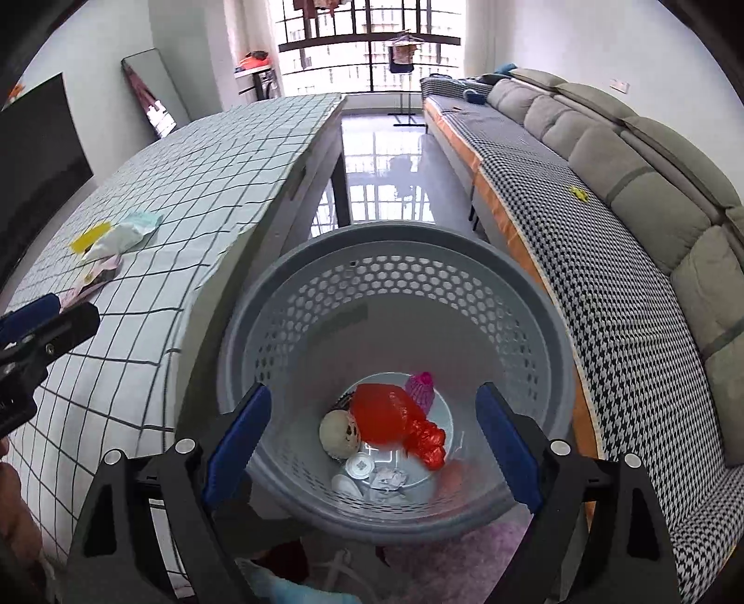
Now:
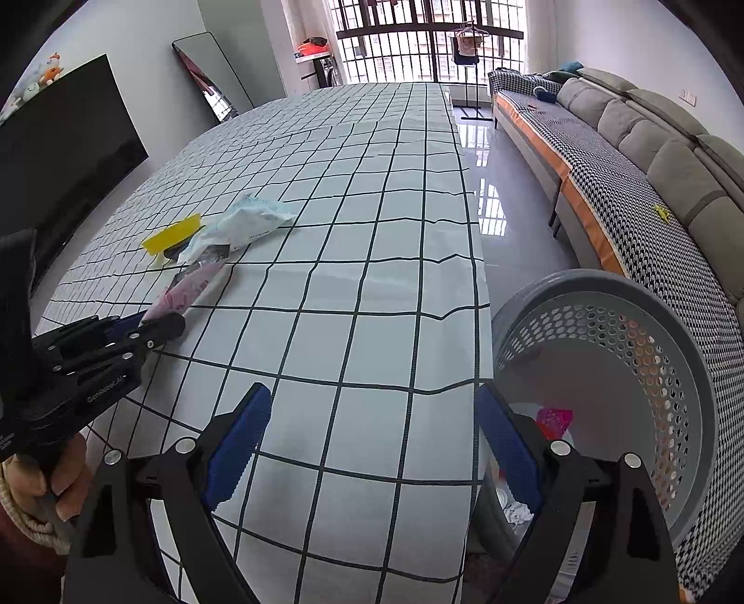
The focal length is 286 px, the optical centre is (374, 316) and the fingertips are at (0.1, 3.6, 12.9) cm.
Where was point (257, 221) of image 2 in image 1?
[129, 234]
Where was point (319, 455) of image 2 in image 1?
[127, 354]
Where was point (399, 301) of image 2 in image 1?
[194, 259]
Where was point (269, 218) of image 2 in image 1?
[135, 232]
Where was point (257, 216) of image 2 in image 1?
[129, 230]
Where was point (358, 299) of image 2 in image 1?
[174, 262]
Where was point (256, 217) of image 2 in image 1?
[129, 231]
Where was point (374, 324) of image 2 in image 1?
[175, 276]
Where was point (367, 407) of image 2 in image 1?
[155, 322]
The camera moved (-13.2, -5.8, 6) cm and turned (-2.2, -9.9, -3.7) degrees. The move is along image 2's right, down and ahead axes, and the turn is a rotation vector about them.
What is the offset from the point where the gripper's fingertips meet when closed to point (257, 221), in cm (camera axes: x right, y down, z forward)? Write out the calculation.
Match in image 1: (129, 234)
Lens distortion: too large to triangulate
Estimated depth ~ 22.0 cm
Right of the camera ~ -10.0 cm
Down from the camera ~ -8.1 cm
Offset = (right, down, depth) - fingertips = (-10.0, -8.1, 22.0) - (0.1, 3.6, 12.9) = (-10.1, -11.7, 9.1) cm
Between the fingers? no
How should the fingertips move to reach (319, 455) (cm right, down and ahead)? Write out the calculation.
Match in image 1: (127, 354)
Lens distortion: significant, but it mostly cancels in the depth
Corrected for the turn = (127, 354) rotated by (2.2, 9.9, 3.7) degrees = (202, 326)
Disparity in y = 326 - 455 = -129 px
Pixels from centre = 326 - 316 = 10 px
Depth = (focal length * move down - pixels from centre * move ahead) / disparity = (286 * (-5.8) - 10 * 6) / (-129) = (-1658.8 - 60) / (-129) = -1718.8 / (-129) = 13.3 cm
Right of the camera ~ -2.8 cm
Down from the camera ~ 7.2 cm
Offset = (right, down, depth) - fingertips = (-2.8, 7.2, 13.3) - (0.1, 3.6, 12.9) = (-2.9, 3.6, 0.4) cm
Between the fingers? no
